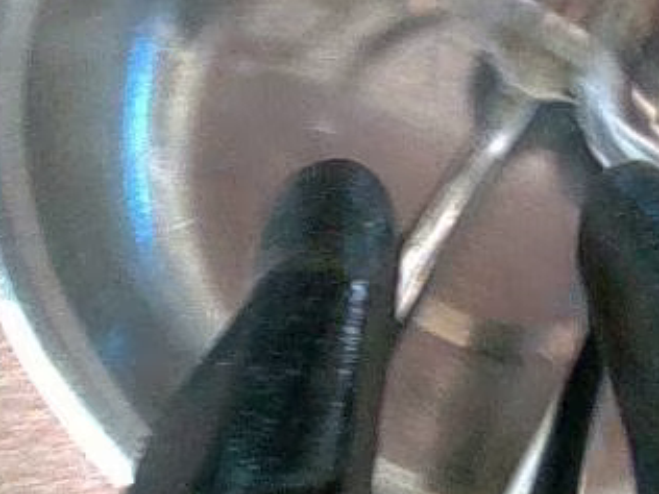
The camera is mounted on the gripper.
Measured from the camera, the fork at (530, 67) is 0.167m away.
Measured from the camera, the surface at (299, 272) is 0.077m away.
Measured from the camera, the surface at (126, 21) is 0.160m away.
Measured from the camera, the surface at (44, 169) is 0.140m away.
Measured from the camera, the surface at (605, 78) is 0.161m away.
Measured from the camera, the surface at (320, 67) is 0.169m away.
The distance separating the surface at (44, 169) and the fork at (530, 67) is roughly 0.093m.
